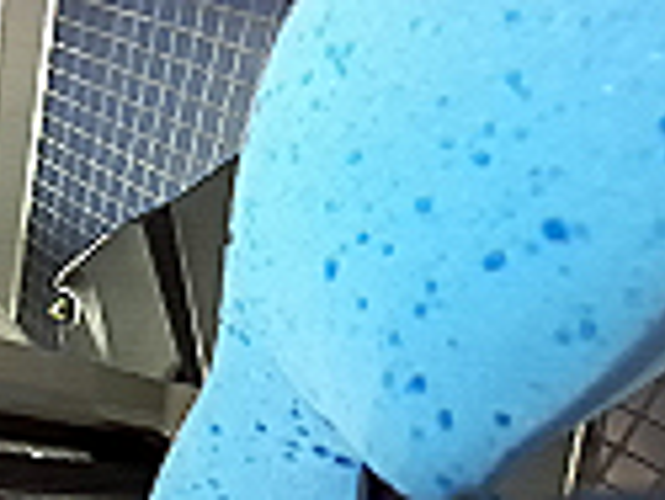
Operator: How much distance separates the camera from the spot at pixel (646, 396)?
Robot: From the lens, the spot at pixel (646, 396) is about 56.1 centimeters away.
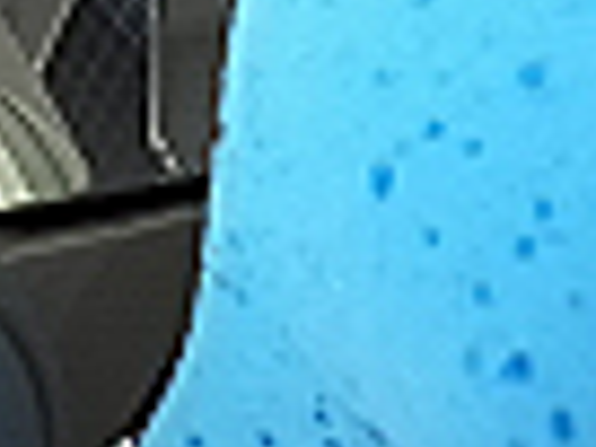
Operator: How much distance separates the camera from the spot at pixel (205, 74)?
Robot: From the lens, the spot at pixel (205, 74) is about 68.7 centimeters away.
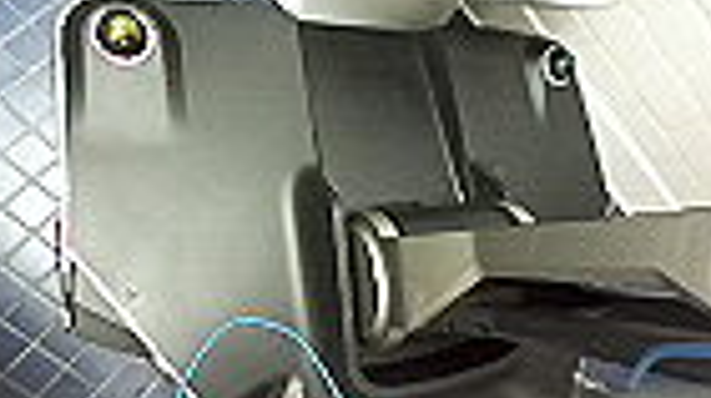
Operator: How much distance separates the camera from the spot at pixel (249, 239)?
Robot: From the lens, the spot at pixel (249, 239) is about 41.4 centimeters away.
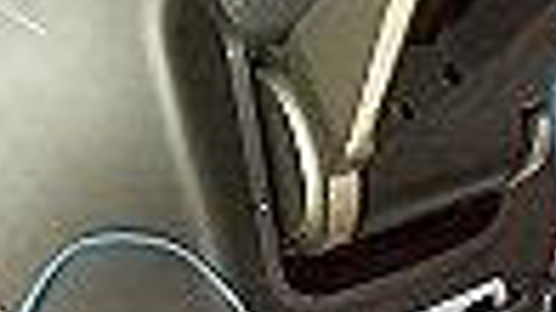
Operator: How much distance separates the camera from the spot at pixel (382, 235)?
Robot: From the lens, the spot at pixel (382, 235) is about 40.5 centimeters away.
